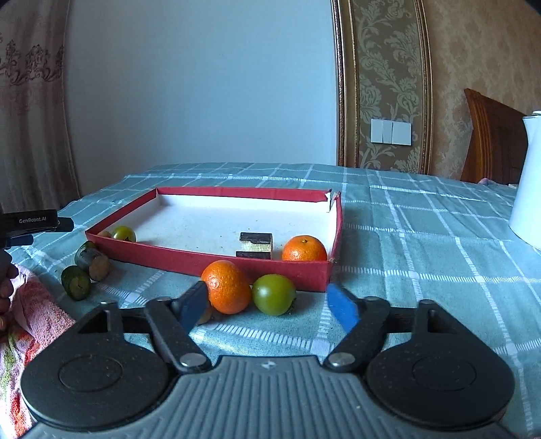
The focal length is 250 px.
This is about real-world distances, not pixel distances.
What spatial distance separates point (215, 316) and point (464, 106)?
49.48 inches

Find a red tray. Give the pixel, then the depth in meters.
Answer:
(186, 262), 0.242 meters

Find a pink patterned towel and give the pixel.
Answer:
(30,314)

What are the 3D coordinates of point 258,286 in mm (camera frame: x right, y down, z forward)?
(-7, 48, 196)

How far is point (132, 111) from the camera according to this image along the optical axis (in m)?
0.89

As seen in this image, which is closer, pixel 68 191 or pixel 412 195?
pixel 412 195

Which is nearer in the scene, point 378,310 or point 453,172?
point 378,310

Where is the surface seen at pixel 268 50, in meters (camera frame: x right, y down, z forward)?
(0.001, -0.645, 0.772)

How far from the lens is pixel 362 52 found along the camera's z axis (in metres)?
0.70

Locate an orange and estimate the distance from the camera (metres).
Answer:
[304,248], 0.232 metres

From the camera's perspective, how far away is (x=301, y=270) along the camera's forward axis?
0.706 ft

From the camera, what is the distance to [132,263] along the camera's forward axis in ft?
0.89

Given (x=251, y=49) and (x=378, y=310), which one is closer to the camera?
(x=378, y=310)

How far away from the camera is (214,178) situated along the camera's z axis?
1.981 ft

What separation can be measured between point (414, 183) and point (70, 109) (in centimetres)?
142.1

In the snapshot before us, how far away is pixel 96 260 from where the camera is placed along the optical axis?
231 millimetres

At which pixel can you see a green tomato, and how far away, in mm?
[124,233], 282 mm

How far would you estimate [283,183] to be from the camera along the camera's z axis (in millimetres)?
543

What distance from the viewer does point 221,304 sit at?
0.19 metres

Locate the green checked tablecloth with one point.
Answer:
[423, 243]

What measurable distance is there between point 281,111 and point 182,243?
2.404 feet

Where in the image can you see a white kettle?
[527,176]

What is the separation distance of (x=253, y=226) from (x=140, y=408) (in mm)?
316
